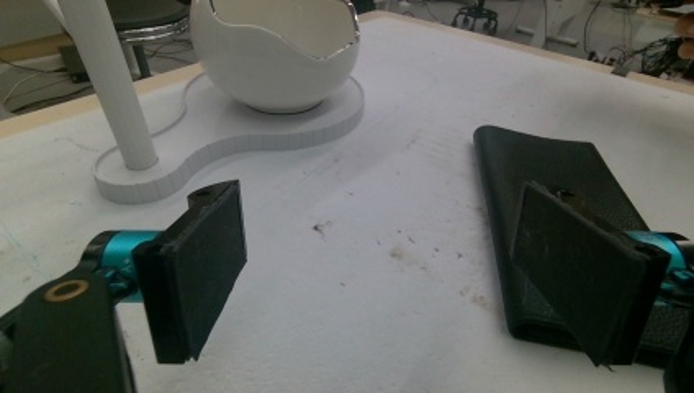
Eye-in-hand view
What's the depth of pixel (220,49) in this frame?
0.252 m
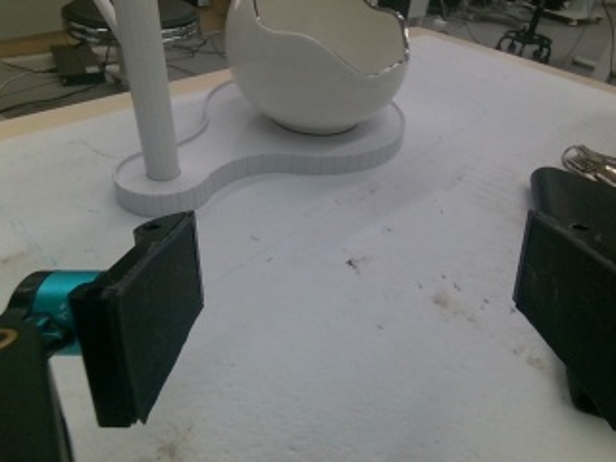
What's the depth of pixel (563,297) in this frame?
0.086 m
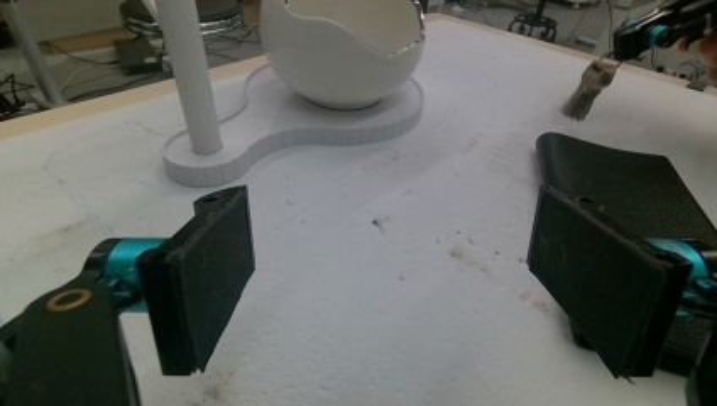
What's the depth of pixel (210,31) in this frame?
0.968 m
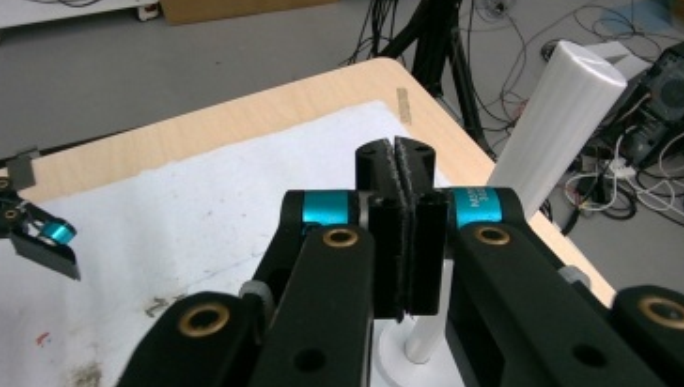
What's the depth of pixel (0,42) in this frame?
1.582 m
